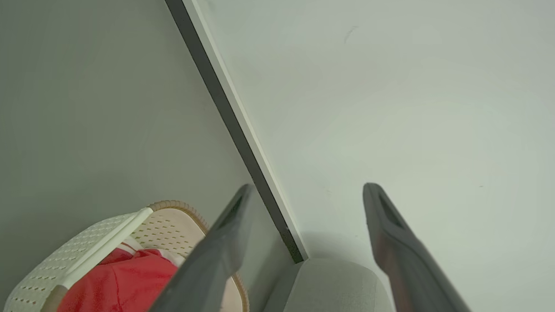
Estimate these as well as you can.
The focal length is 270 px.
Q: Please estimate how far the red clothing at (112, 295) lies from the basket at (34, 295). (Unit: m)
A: 0.118 m
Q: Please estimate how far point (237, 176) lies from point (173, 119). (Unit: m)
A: 0.229 m
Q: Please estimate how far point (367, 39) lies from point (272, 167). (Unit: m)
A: 0.407 m
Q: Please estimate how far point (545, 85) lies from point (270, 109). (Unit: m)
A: 0.553 m
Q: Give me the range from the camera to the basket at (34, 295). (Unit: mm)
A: 264 mm
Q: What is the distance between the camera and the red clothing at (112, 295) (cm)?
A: 36.8 cm
